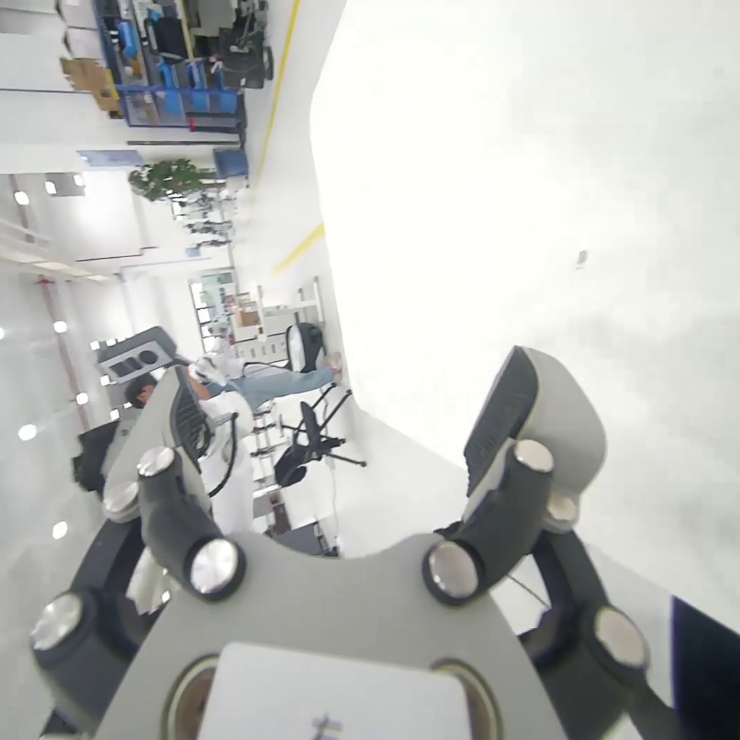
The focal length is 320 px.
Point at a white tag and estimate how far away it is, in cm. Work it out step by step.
Position in the image: (268, 692)
Opposite edges: (211, 691), (463, 691)
Apparent size = 463 − 211 = 252 px
Real size ≈ 3.5 cm
Distance from the camera = focal length × real size ÷ apparent size = 320 × 3.5 ÷ 252 = 4.4 cm
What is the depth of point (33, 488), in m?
4.583
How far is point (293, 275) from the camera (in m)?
3.883
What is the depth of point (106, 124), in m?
4.230
